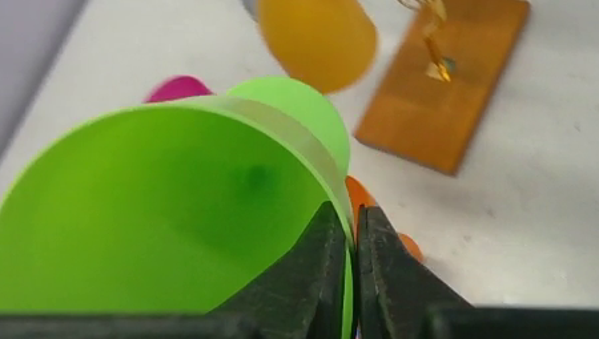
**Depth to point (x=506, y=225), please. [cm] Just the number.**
54.6

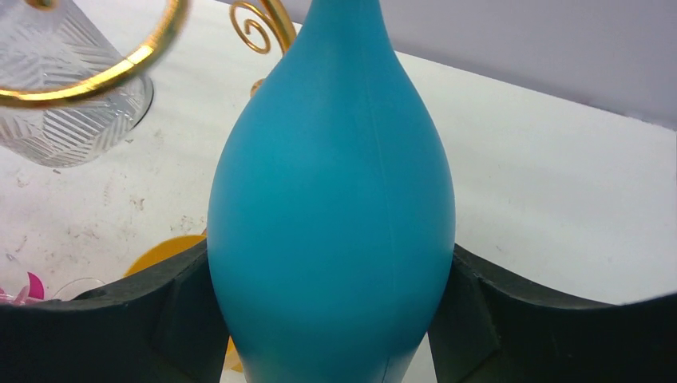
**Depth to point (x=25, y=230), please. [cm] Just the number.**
39.6

